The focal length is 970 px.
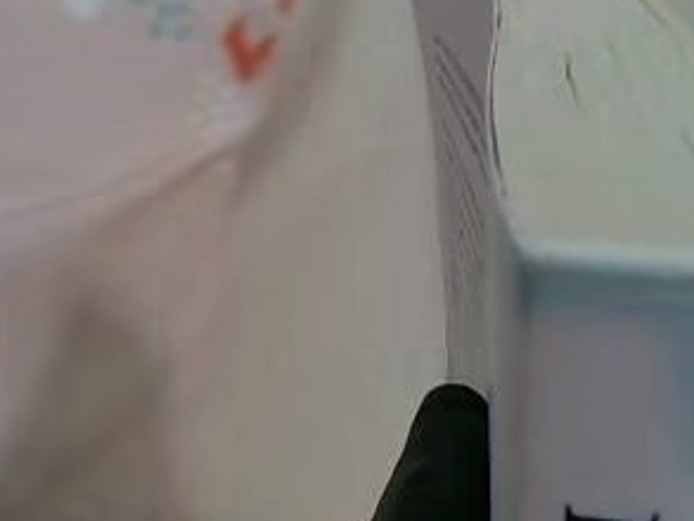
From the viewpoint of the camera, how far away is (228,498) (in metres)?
0.40

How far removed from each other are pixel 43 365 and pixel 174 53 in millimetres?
152

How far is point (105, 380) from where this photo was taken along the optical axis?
1.064ft

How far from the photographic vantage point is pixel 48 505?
0.30 m

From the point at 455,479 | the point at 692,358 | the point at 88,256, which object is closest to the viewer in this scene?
the point at 692,358

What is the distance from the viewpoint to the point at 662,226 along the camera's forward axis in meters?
0.05

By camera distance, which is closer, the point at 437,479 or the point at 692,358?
the point at 692,358

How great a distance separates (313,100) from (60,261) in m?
0.26

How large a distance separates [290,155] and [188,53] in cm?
12.4

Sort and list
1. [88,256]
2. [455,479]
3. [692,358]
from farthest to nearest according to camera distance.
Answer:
[88,256] > [455,479] > [692,358]

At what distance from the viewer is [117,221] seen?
1.120 ft

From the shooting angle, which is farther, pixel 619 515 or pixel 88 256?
pixel 88 256

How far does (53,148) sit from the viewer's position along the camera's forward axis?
32.9 centimetres

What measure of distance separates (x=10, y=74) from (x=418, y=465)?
0.942 ft

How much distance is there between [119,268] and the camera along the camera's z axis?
0.34 metres

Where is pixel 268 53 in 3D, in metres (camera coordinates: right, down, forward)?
(-0.037, -0.101, 0.490)

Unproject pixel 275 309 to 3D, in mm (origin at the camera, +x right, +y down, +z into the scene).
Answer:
(-32, 23, 464)

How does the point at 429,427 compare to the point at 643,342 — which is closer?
the point at 643,342

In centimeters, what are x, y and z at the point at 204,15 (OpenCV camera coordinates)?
(-5.9, -10.3, 42.6)

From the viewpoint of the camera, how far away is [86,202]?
330mm

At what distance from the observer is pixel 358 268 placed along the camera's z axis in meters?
0.48

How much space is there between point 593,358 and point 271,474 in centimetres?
36.9

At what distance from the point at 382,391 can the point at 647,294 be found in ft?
1.28
